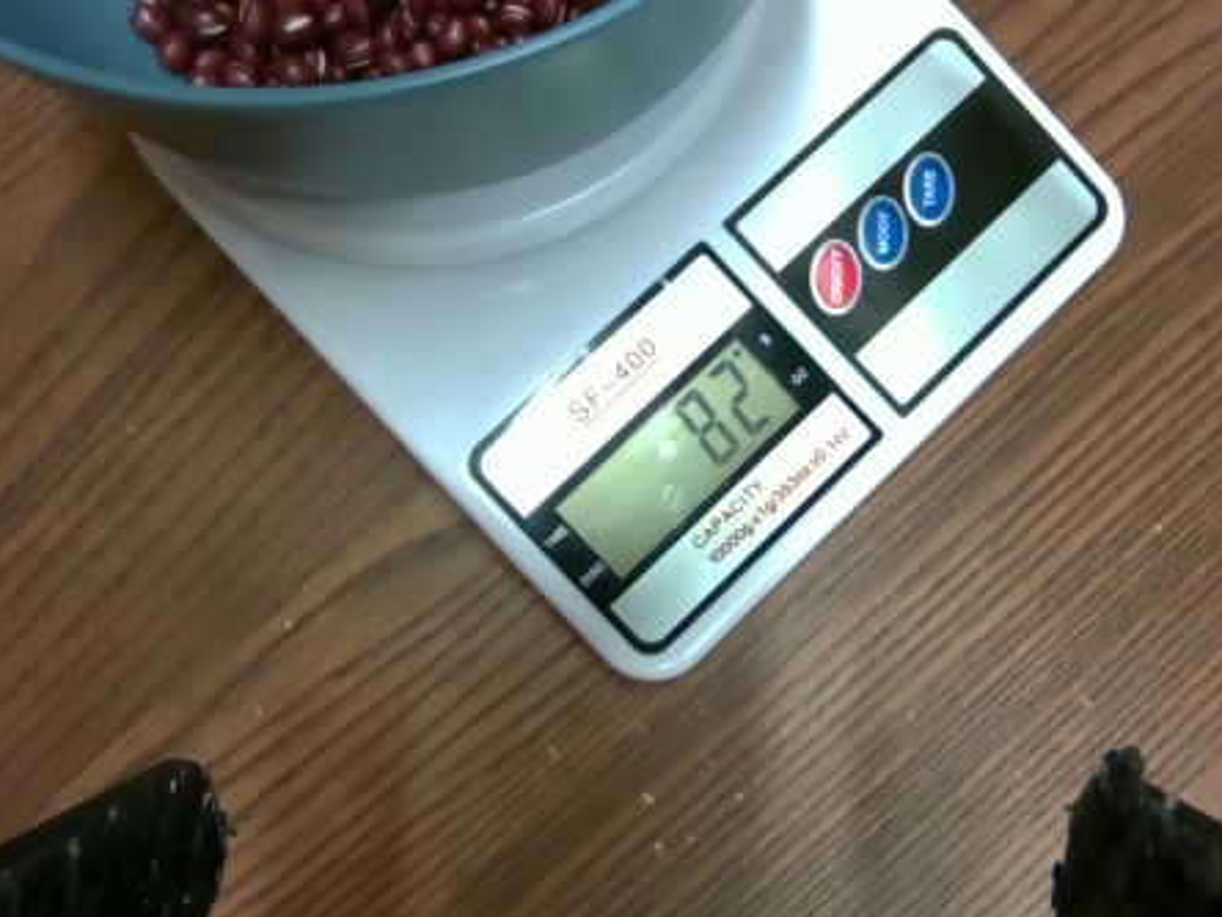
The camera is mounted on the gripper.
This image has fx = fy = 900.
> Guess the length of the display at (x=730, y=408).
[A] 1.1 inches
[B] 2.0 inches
B
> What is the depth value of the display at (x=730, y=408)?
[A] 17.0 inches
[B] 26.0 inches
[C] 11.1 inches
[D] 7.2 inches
D
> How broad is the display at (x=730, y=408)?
0.8 inches
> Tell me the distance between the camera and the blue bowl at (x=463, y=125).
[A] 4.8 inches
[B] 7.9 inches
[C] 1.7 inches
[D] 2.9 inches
A
